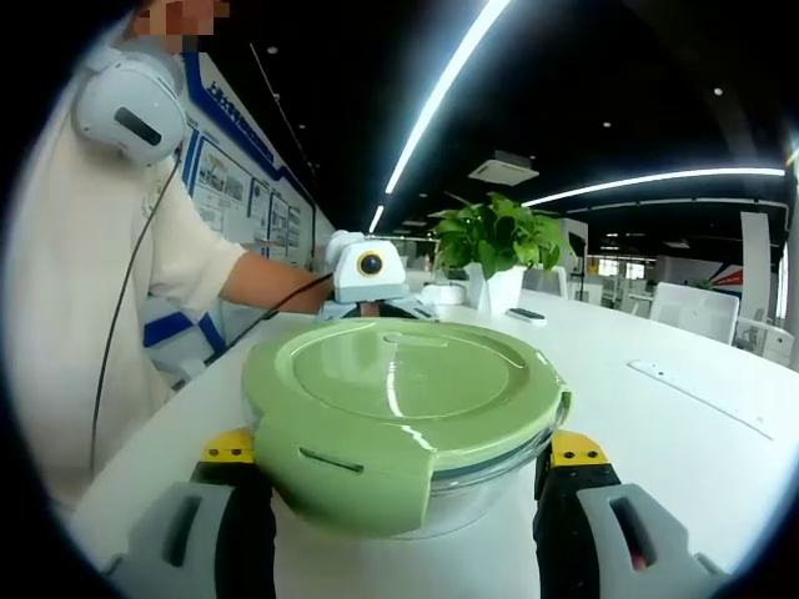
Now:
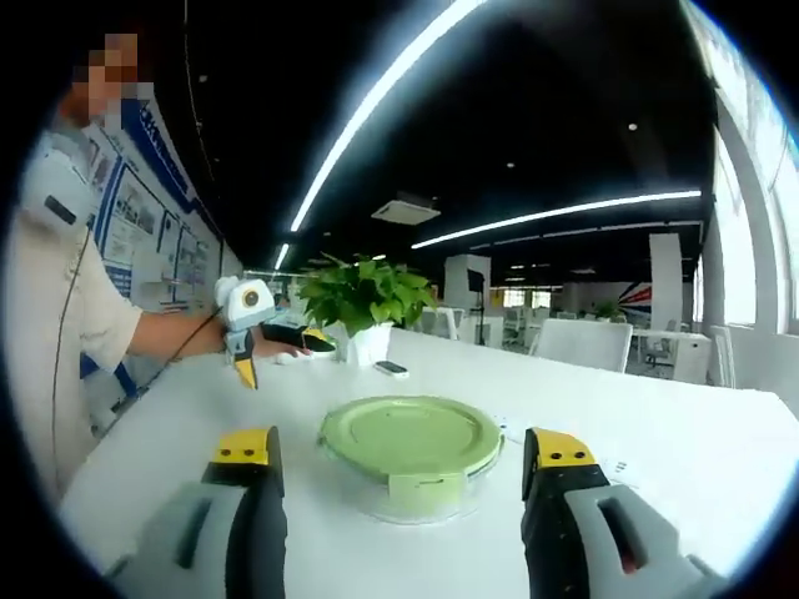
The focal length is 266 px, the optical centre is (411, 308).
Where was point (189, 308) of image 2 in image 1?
[282, 270]
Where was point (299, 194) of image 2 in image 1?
[391, 155]
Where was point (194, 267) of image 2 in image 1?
[287, 231]
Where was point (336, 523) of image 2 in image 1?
hidden
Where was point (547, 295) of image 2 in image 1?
[640, 267]
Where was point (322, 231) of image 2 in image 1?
[418, 192]
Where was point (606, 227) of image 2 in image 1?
[700, 199]
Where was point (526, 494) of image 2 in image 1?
on the gripper
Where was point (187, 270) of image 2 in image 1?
[280, 233]
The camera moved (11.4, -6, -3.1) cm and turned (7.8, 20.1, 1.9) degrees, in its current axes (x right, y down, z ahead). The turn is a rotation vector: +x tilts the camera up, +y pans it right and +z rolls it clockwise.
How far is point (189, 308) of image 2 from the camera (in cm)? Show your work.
In image 1: (282, 270)
Lens distortion: too large to triangulate
Depth by eye ≈ 315.6 cm
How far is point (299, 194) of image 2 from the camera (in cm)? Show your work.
In image 1: (391, 155)
Lens distortion: too large to triangulate
Depth by eye ≈ 388.6 cm
